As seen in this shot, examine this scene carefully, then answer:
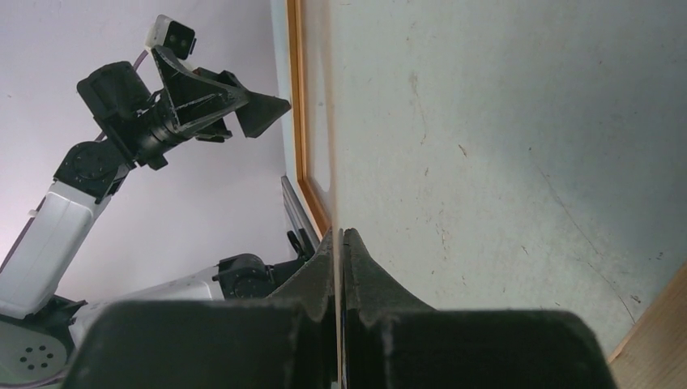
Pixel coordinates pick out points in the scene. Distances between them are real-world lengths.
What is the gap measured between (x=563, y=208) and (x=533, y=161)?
0.066 feet

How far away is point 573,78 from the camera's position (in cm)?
10.9

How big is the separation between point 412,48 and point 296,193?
488mm

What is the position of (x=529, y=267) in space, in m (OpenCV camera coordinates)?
(0.074, 0.029, 0.140)

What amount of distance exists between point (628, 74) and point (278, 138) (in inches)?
28.62

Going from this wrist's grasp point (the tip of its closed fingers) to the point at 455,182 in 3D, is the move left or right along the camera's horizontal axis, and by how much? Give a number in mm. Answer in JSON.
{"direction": "right", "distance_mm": 57}

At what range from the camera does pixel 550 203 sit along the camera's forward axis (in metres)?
0.125

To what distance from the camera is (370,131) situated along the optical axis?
0.271 metres

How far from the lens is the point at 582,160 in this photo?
111 mm

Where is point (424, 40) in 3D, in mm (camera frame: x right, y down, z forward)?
(41, -81, 183)

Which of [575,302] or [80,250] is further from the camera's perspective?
[80,250]

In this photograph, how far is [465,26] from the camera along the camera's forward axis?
151 millimetres

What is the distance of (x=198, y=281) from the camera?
0.514 m

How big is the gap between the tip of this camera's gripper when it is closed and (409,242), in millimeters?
101

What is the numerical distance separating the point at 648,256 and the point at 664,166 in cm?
2.6

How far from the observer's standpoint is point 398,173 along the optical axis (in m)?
0.238

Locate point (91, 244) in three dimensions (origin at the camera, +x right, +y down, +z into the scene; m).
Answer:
(-0.546, 0.106, 0.741)

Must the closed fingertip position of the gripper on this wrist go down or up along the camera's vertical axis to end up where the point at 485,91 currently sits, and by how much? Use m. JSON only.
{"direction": "up", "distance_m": 0.060}

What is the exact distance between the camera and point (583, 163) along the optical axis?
0.363 feet

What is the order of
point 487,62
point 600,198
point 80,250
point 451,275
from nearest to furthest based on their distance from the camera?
point 600,198, point 487,62, point 451,275, point 80,250

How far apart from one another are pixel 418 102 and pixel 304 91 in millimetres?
277

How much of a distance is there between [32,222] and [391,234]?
17.77 inches

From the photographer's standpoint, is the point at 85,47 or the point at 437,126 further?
the point at 85,47

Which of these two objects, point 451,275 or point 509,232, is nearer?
point 509,232

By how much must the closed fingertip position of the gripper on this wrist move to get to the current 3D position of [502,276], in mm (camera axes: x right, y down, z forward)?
(72, 20, 6)

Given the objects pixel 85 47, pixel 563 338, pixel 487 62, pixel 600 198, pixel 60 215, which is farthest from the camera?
pixel 85 47

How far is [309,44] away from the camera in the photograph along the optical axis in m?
0.393
